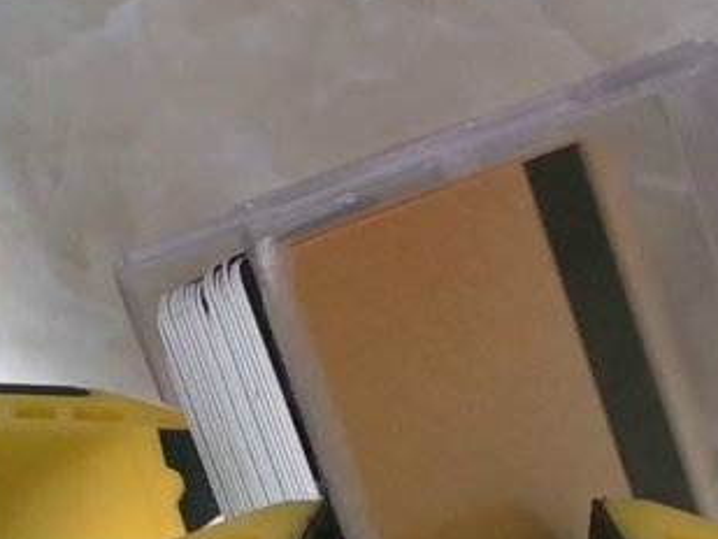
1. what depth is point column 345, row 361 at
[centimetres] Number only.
8.6
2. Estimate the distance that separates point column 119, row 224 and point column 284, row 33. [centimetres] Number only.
6.3
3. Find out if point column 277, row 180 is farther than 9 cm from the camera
yes
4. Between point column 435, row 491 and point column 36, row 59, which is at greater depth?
point column 36, row 59
